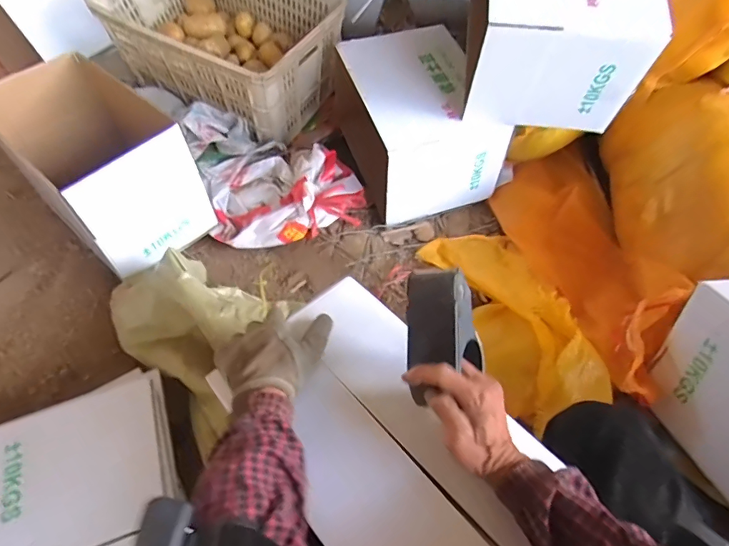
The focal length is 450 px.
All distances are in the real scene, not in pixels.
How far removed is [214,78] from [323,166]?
35.3 centimetres

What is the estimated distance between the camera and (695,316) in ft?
2.238

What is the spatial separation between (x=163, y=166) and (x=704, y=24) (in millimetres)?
1161

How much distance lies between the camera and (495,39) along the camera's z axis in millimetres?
777

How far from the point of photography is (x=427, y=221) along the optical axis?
1.128m

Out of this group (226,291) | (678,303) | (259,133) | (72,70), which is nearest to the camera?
(678,303)

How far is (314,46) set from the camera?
113.8cm

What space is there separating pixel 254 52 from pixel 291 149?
10.92 inches

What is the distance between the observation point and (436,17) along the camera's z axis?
129.7cm

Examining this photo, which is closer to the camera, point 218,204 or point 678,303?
point 678,303

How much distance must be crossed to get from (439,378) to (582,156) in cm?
101.2

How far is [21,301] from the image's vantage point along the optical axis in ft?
3.175

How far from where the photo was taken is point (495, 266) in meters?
1.011

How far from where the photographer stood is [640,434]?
0.588 meters

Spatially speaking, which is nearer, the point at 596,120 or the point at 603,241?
the point at 596,120

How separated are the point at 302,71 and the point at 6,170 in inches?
32.67

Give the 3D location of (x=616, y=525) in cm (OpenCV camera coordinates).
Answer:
(21.6, 21.6, 38.6)

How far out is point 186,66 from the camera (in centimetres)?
111.0

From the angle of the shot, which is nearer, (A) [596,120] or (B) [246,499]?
(B) [246,499]

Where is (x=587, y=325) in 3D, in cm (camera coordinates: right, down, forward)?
(42.2, 10.0, 85.5)

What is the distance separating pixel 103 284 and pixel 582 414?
0.957m

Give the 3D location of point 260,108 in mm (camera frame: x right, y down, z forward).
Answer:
(-255, -403, 1104)

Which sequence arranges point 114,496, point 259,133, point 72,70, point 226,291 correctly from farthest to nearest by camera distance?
point 259,133, point 72,70, point 226,291, point 114,496
